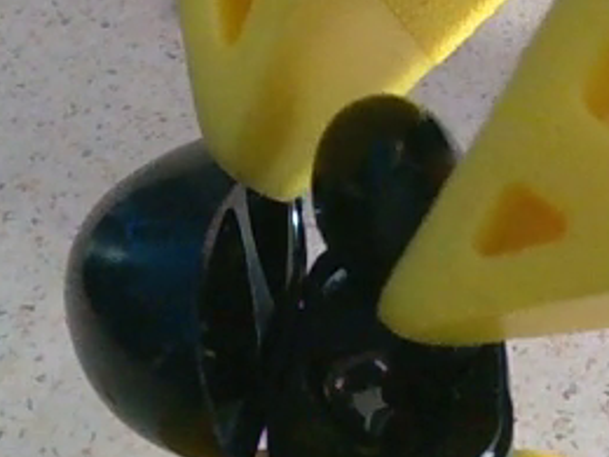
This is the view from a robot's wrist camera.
Order point column 216, row 41 and point column 97, row 17 by distance to the camera: which is closest?
point column 216, row 41
Which one is deeper in the image, point column 155, row 348 or point column 605, row 345?
point column 605, row 345
The open black charging case located at column 160, row 319: less than 17 centimetres from camera?
yes
I need the actual distance from the open black charging case located at column 160, row 319 to the black earbud located at column 382, row 167, not the on-screen one. [cm]
2.0
What's the camera's distance to the black earbud located at column 382, row 167 (cm)?
6.6
Say the depth of point column 286, row 8. [cm]
6.8
How distant is point column 286, row 8 from point column 507, row 268 (cm)?
2.6
